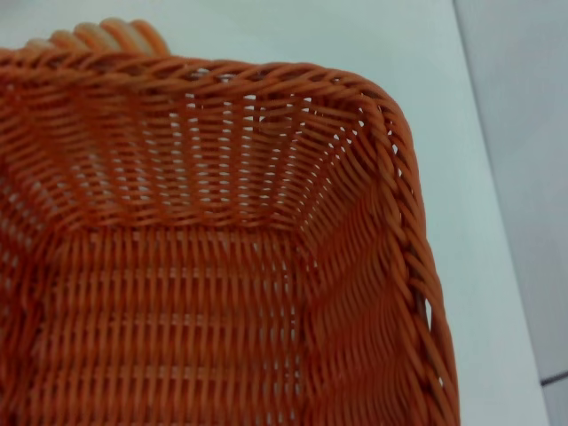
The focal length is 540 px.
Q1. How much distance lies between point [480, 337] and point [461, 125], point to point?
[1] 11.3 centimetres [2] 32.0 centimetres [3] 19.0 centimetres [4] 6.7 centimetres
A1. 3

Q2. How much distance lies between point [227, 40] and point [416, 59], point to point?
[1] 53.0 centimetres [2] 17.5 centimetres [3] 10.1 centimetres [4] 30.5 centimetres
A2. 2

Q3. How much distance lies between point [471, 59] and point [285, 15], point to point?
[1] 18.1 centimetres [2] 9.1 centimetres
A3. 1

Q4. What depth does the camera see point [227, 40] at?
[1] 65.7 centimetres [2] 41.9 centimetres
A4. 2

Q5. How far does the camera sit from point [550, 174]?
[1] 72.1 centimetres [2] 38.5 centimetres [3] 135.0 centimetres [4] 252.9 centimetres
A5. 2

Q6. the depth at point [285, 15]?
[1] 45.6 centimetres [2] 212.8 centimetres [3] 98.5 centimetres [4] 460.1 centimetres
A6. 1

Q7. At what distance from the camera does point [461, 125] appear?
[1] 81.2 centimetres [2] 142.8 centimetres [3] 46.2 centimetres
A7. 3

